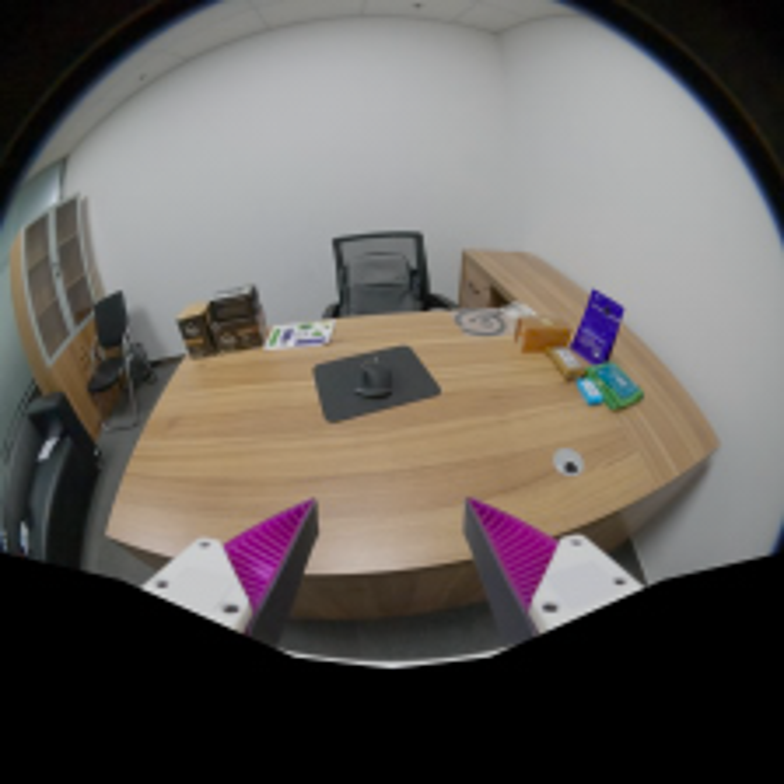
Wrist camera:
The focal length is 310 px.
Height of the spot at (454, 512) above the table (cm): 0
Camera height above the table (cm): 44
